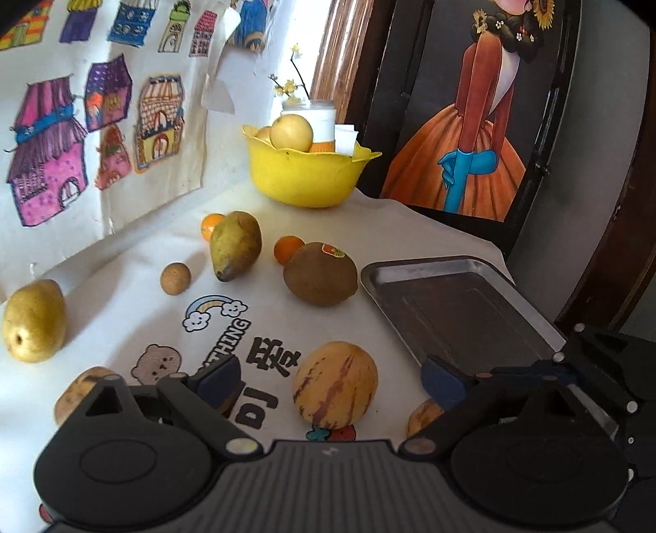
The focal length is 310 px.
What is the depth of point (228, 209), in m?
0.39
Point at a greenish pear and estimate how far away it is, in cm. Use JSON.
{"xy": [236, 245], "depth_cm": 25.9}
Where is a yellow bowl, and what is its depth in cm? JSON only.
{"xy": [305, 176], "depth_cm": 38.9}
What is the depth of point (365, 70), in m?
0.60
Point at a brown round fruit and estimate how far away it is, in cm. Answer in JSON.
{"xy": [320, 274], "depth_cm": 25.1}
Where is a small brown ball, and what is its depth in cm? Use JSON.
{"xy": [175, 279], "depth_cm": 23.3}
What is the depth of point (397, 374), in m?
0.22
